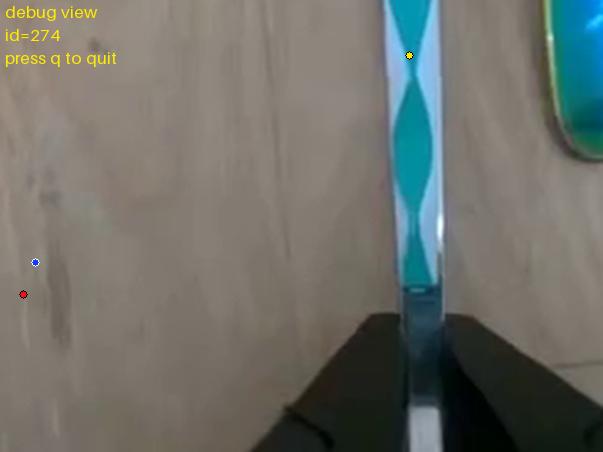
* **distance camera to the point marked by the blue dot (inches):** 4.4
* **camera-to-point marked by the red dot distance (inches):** 4.4
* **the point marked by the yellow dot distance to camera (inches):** 4.3
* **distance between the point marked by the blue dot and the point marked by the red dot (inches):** 0.2
